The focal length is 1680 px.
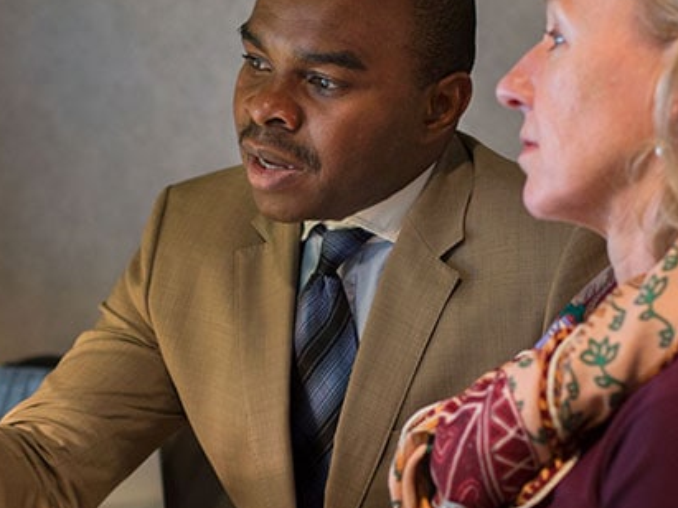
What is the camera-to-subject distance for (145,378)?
1.99 m

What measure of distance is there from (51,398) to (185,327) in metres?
0.18

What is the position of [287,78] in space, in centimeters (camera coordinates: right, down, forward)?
(-6, -20, 194)

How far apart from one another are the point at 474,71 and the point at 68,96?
690mm

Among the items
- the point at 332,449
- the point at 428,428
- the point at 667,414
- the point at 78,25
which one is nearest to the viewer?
the point at 667,414

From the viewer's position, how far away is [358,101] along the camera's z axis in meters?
1.94

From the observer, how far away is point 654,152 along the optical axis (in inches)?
50.4

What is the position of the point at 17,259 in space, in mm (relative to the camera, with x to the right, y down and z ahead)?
(-564, 9, 2911)

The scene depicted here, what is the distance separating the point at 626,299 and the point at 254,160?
0.78 meters

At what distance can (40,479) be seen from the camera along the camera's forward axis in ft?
5.89

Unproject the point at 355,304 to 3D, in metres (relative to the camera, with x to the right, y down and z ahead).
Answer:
(0.02, 0.06, 1.95)

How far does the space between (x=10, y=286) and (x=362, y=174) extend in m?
1.15

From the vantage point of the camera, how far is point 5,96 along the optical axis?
9.38ft

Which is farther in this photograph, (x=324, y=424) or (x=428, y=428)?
(x=324, y=424)

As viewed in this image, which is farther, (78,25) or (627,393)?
(78,25)

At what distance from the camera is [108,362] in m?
1.98

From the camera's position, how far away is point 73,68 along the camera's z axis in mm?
2858

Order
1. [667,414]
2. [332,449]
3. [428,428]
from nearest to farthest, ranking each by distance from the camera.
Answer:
1. [667,414]
2. [428,428]
3. [332,449]

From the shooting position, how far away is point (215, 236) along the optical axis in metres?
2.00

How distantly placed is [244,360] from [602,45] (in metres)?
0.74

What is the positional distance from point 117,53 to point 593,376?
1793mm

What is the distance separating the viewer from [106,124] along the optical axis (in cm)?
288

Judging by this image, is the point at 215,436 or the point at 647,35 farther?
the point at 215,436
